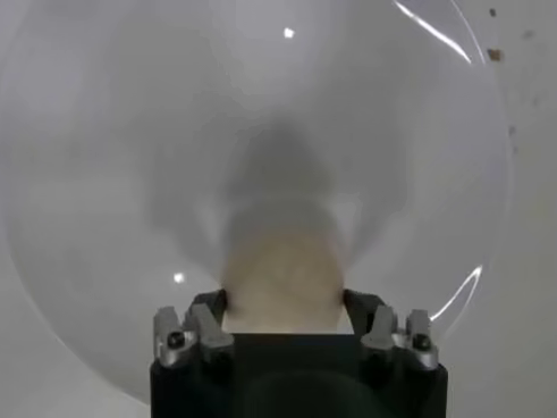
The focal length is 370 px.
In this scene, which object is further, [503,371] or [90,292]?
[503,371]

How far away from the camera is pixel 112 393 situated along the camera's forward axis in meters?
0.236

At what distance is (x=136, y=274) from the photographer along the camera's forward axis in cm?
23.3

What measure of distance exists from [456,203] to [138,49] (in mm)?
222

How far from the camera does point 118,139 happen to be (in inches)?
8.89

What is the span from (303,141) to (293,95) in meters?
0.028

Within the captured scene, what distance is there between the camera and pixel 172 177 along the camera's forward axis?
0.231 metres

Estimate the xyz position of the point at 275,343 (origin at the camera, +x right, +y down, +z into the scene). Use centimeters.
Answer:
(-0.2, 5.7, 15.8)

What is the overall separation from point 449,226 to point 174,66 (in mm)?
204

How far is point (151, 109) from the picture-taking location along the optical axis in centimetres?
22.5

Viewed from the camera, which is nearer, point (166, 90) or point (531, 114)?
point (166, 90)

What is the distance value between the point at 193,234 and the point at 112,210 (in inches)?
2.05

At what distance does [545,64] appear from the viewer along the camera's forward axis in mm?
268

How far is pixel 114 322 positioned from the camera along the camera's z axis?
0.761 feet

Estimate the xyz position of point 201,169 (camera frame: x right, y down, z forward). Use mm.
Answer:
(-49, -25, 232)

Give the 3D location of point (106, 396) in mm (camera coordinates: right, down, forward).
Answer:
(-112, 122, 236)

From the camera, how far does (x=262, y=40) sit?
0.733ft

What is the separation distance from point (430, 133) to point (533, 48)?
4.16 inches

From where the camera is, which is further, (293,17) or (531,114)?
(531,114)

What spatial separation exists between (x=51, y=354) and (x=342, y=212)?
0.680ft

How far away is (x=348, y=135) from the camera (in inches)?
9.44
